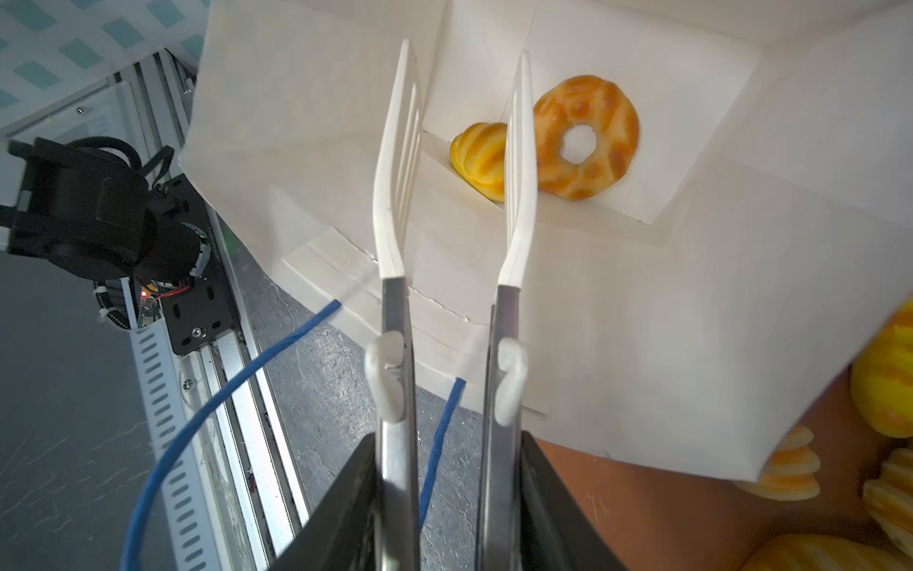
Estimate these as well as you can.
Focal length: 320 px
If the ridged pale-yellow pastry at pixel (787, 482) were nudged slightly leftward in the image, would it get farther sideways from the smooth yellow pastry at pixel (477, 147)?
no
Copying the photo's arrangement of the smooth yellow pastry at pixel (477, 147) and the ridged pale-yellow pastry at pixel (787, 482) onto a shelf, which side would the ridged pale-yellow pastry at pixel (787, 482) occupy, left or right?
right
